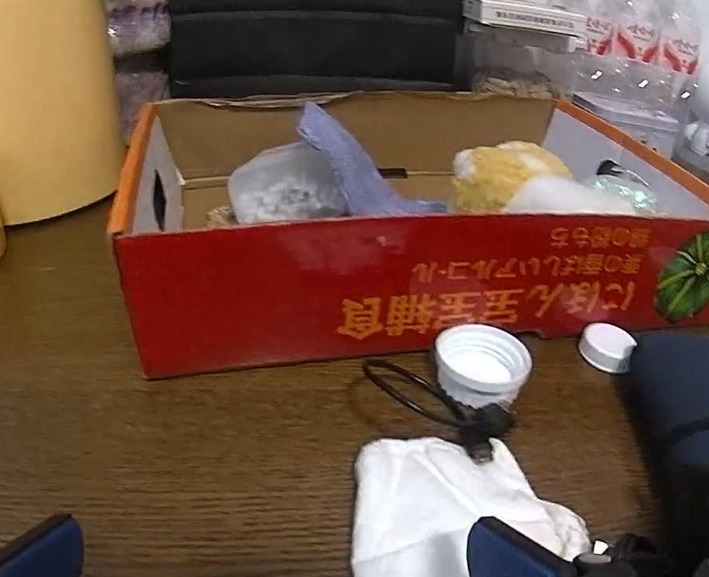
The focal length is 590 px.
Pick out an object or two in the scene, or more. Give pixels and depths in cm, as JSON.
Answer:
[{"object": "white cloth", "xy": [427, 524], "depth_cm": 17.9}]

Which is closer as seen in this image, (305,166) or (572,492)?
(572,492)

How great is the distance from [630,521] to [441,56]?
17.11 inches

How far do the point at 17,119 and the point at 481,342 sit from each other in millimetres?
331

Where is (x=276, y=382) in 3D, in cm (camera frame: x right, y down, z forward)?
(-3.3, 4.0, 24.8)

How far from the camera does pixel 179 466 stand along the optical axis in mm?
205

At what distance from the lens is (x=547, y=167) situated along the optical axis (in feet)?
1.067

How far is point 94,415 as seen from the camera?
0.739 feet

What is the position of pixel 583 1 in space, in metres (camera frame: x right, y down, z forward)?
(0.252, -0.316, 0.551)

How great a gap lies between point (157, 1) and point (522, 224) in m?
0.416

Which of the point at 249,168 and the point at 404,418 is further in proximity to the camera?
the point at 249,168

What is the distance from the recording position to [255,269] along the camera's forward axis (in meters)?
0.226

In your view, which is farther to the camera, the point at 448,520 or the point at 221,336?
the point at 221,336

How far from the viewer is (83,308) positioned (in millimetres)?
293

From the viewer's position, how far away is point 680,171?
337 millimetres

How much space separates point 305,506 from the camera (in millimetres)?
193

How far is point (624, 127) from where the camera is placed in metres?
0.527

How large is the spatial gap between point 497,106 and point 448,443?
0.329 m
